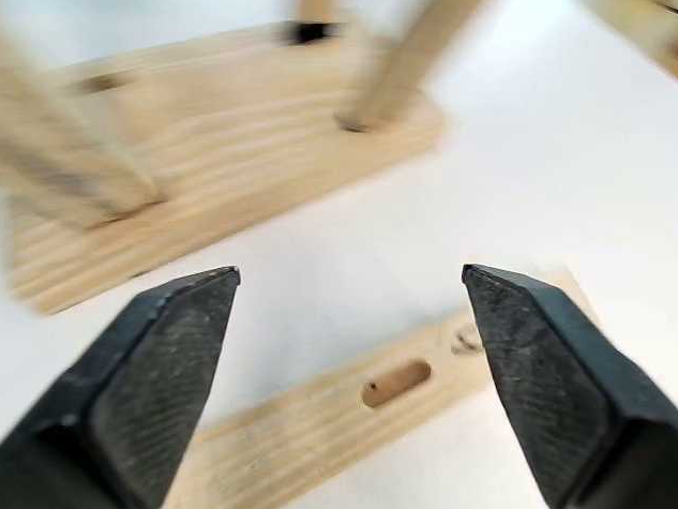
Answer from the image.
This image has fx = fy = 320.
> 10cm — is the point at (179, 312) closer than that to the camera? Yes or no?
Yes.
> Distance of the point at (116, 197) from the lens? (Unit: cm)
15.9cm.
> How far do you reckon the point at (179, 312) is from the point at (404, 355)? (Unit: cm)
10.8cm.
